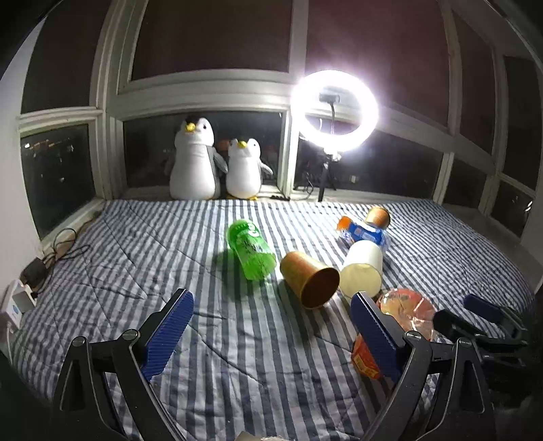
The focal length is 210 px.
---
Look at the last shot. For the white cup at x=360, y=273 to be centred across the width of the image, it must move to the left.
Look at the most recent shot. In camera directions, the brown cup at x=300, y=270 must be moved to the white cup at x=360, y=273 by 101 millimetres right, 10 millimetres down and 5 millimetres forward.
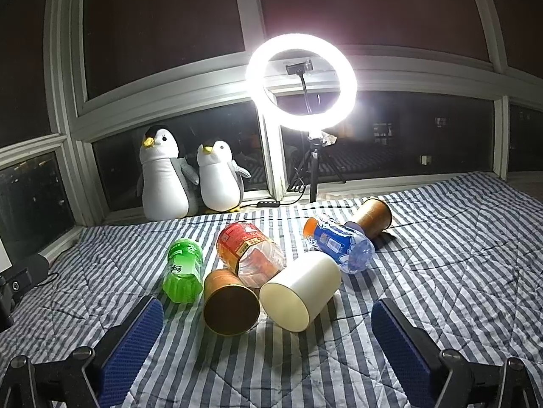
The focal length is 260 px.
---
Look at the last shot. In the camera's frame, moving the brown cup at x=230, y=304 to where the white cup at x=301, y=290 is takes 89 millimetres right, 30 millimetres up and 41 millimetres back.
